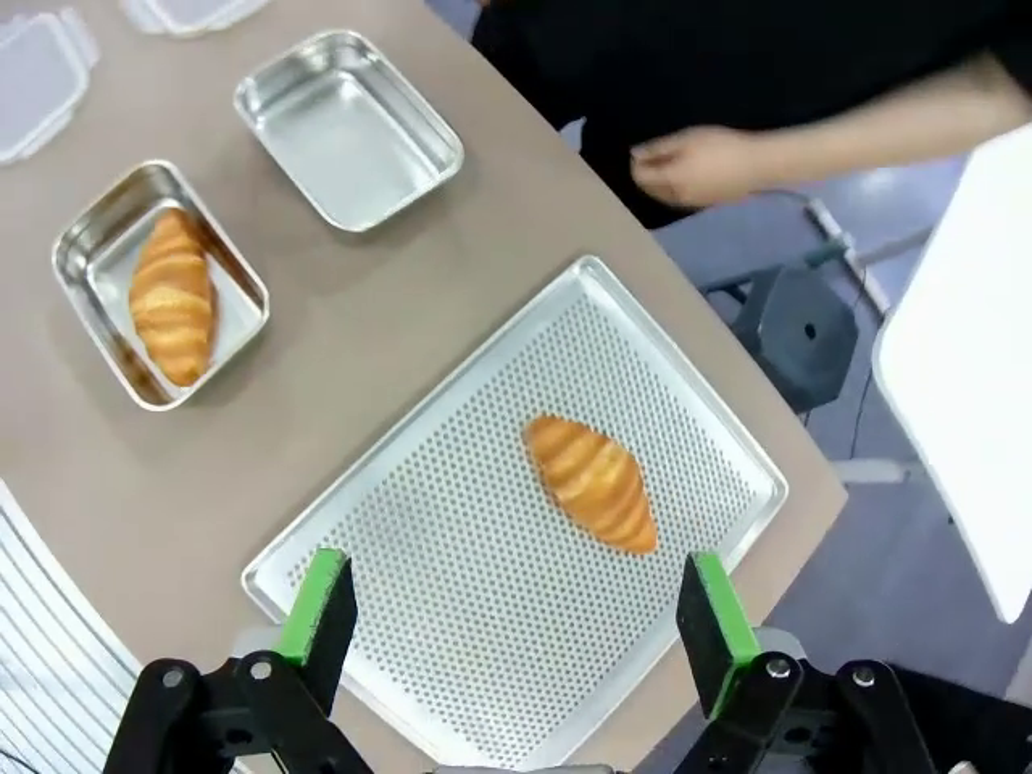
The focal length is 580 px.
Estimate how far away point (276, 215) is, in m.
0.450
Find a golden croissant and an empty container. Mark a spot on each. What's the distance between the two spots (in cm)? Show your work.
Golden croissant: pixel (592, 481), depth ~ 44.3 cm
Empty container: pixel (350, 131), depth ~ 47.2 cm
Gap across the image ~ 36.7 cm
Depth gap = 47.2 - 44.3 = 2.9 cm
Straight-line distance = sqrt(gap across the image**2 + depth gap**2) = sqrt(36.7**2 + 2.9**2) = 36.8 cm
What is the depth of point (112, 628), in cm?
37.3
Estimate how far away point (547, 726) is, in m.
0.452
